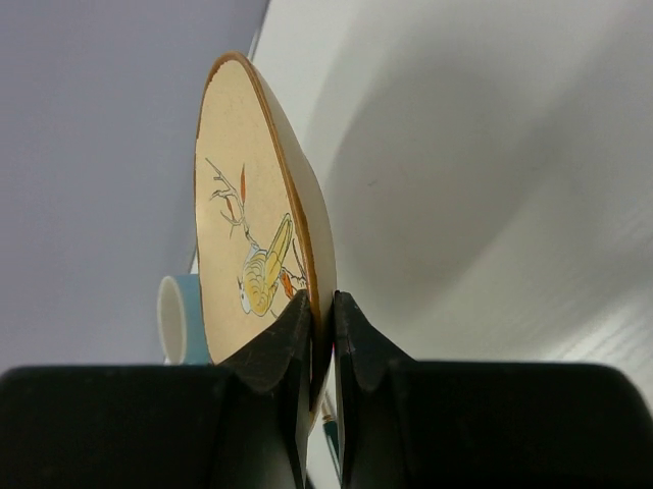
What's the range from the camera to pixel (140, 267) (centimetres)? Just the number.
Answer: 64
Estimate the distance between the camera and the plate at (246, 204). [centimetres] Just the number.
Answer: 23
Estimate the real-world distance between the plate at (246, 204) and pixel (312, 59). [centimetres] Just the number.
Answer: 19
Pixel (166, 49) closer than pixel (220, 264)? Return a boolean.
Answer: false
More than 40 cm between the camera and pixel (230, 324)? Return a boolean.
Answer: false
Which object has the greater depth, pixel (312, 59) or pixel (86, 218)?
Answer: pixel (86, 218)
please estimate depth for pixel (140, 26)
[centimetres] Just the number.
Answer: 40
